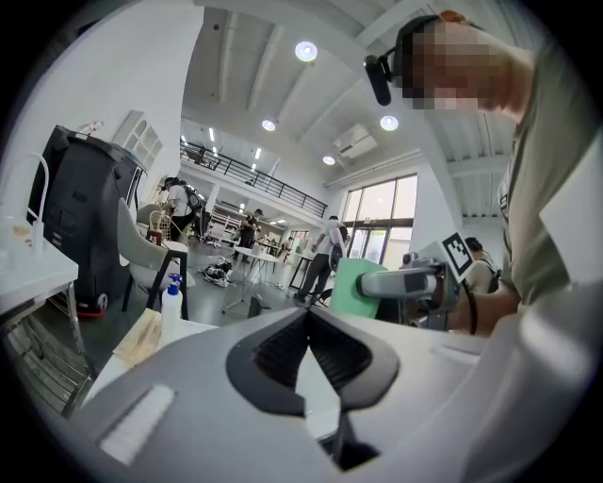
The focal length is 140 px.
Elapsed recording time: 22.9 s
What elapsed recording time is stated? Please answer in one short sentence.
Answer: The elapsed recording time is 22.9 seconds.
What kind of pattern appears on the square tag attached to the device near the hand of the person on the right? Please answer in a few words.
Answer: A black-and-white blocky marker pattern.
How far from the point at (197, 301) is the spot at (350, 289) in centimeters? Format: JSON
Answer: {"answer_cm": 164}
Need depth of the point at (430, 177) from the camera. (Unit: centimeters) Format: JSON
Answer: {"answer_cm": 303}
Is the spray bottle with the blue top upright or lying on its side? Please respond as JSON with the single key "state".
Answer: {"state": "upright"}
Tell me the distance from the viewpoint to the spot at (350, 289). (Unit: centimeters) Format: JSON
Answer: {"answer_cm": 15}
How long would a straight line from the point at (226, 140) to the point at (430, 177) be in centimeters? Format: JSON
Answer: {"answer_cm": 790}
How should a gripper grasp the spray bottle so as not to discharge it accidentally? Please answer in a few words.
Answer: Grasp the body, avoiding the trigger.
